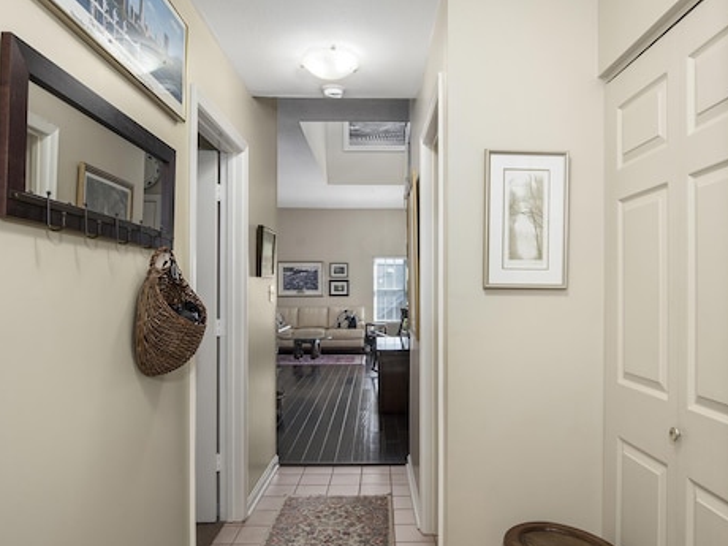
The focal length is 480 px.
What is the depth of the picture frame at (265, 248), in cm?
313.9
